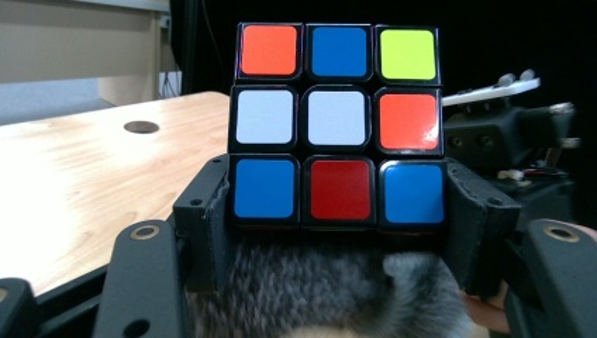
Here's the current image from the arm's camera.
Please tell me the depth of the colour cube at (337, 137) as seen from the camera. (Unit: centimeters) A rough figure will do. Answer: ~9 cm
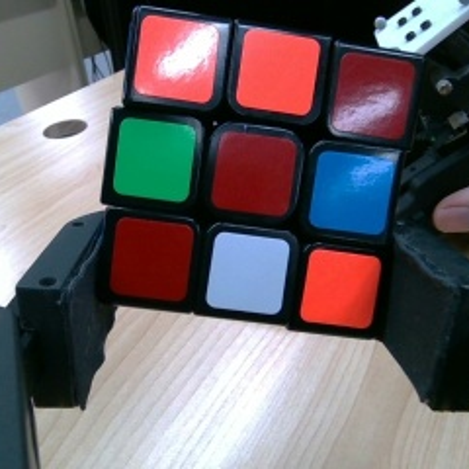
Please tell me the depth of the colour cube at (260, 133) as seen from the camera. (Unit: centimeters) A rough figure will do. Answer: ~9 cm
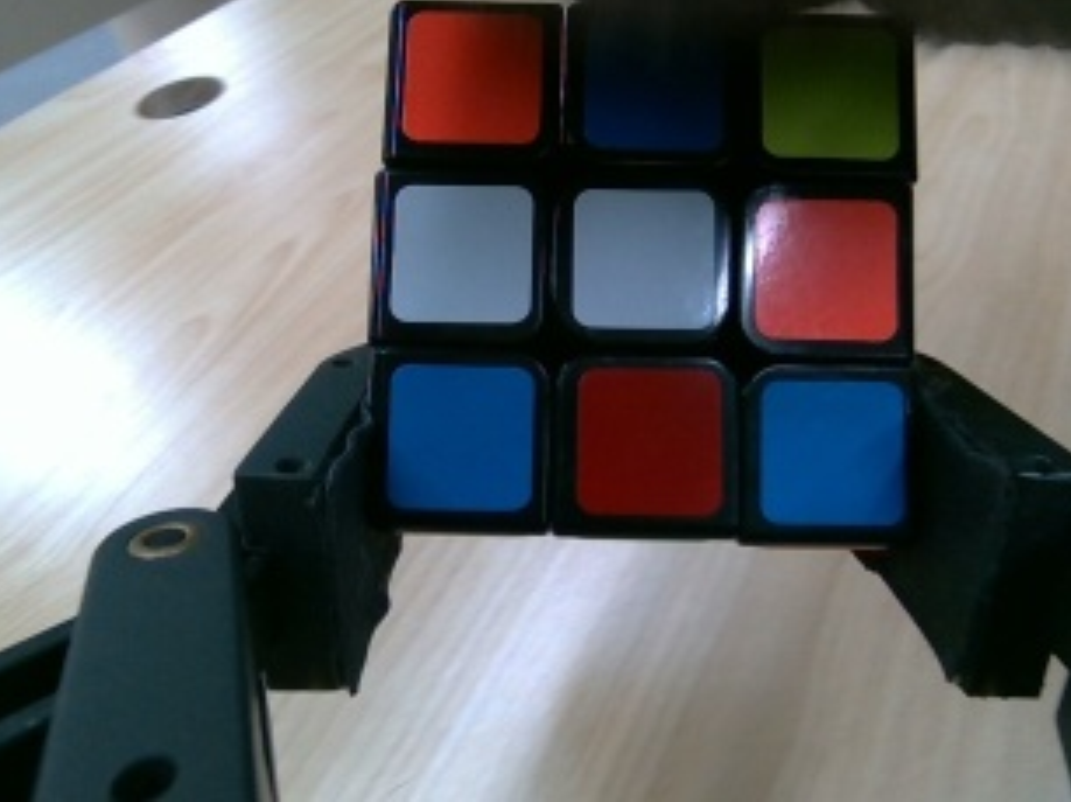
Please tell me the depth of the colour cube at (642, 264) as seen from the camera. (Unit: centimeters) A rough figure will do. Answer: ~8 cm
